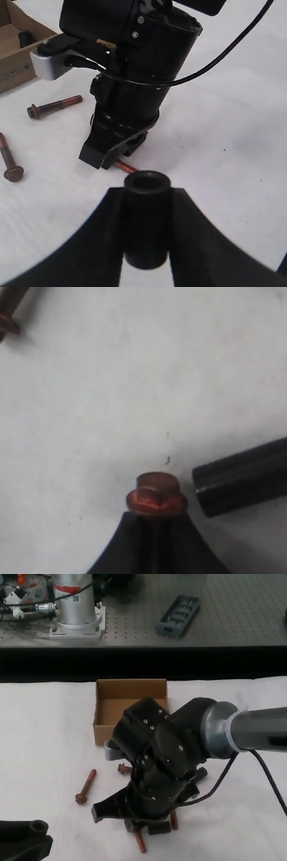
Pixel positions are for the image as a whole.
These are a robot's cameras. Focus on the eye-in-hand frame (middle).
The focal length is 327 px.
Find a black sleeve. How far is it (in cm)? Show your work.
Pixel: (251, 475)
Opposite edges: (240, 452), (257, 503)
Span in the image = √((257 - 240)² + (503 - 452)²) = 54 px
Actual span ≈ 1.7 cm
Distance from the camera = focal length × actual span / span in the image = 327 × 1.7 / 54 = 10.3 cm
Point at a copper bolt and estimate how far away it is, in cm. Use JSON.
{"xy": [156, 495], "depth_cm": 9.9}
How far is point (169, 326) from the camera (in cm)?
11.6
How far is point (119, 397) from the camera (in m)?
0.124
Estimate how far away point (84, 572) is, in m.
0.073
